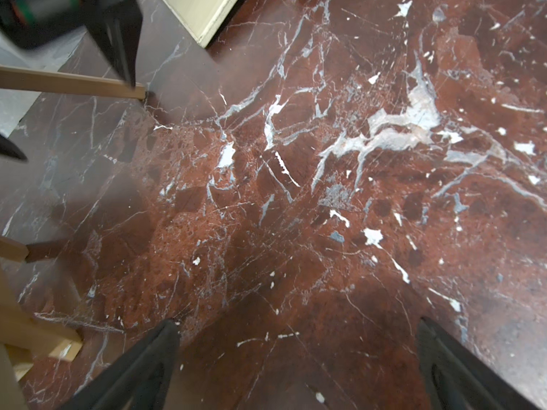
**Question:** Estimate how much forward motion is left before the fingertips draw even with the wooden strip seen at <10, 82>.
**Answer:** 15.1 cm.

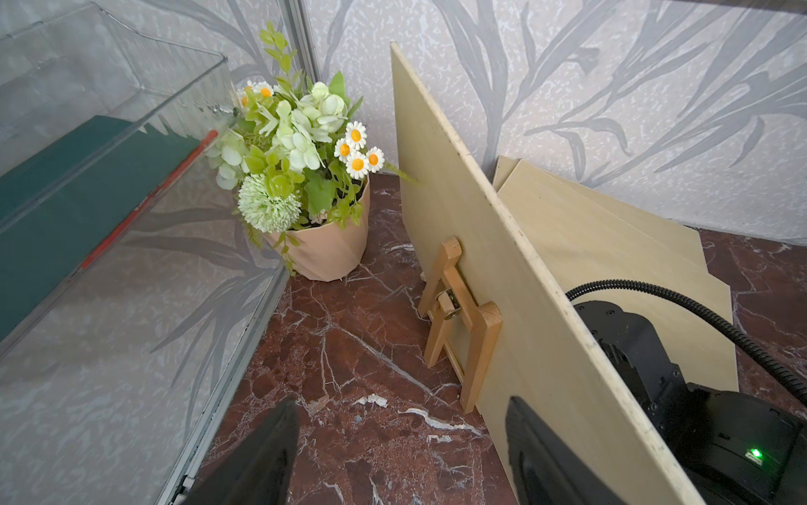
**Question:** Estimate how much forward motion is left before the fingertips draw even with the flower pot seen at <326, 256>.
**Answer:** 33.6 cm.

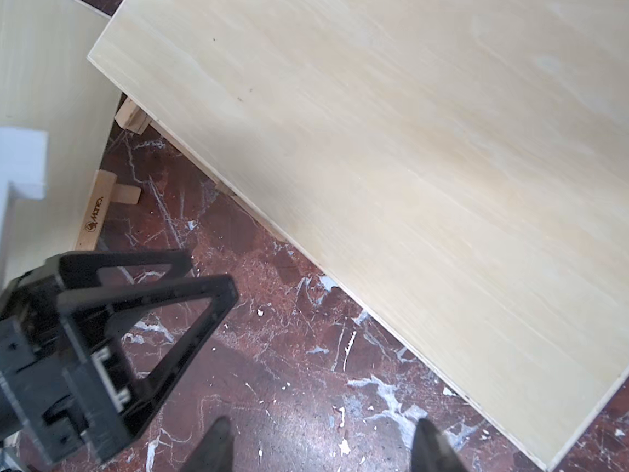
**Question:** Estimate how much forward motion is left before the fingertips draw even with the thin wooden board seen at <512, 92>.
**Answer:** 18.0 cm.

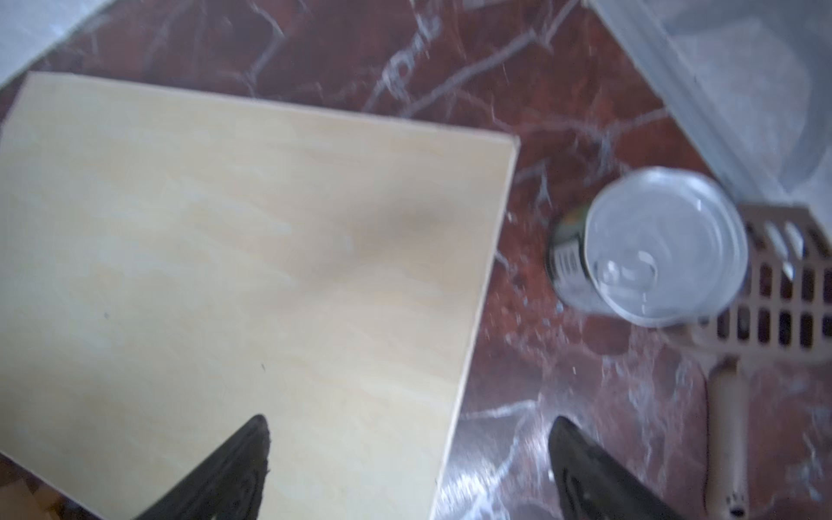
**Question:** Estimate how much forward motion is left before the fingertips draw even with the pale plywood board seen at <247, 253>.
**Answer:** 12.0 cm.

